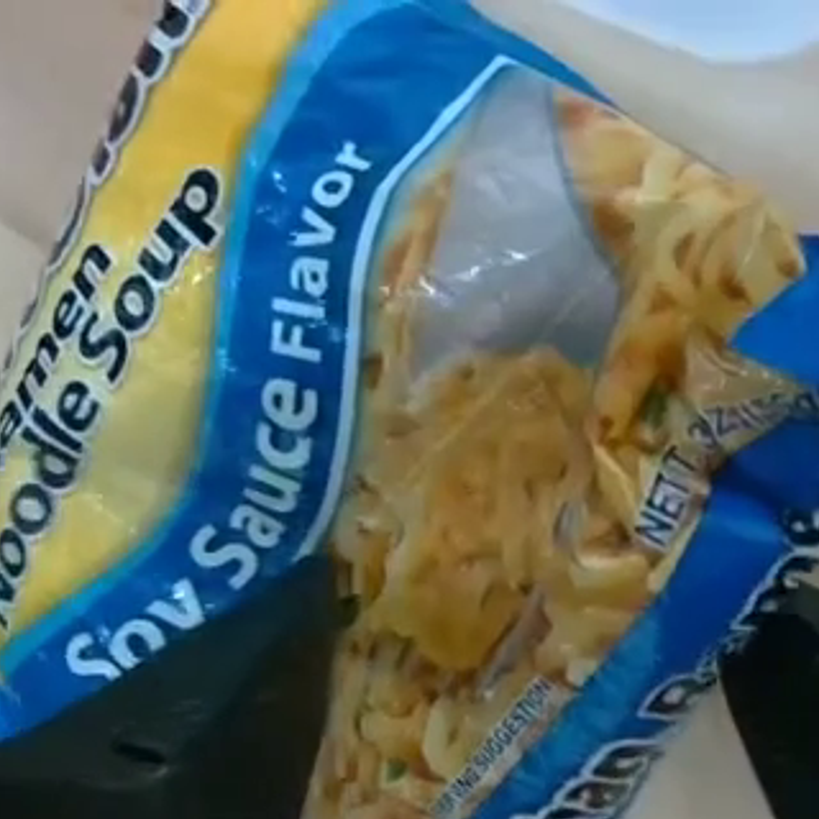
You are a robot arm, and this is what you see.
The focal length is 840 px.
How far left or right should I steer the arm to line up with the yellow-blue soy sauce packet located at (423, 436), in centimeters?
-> Left by 1.5 centimeters
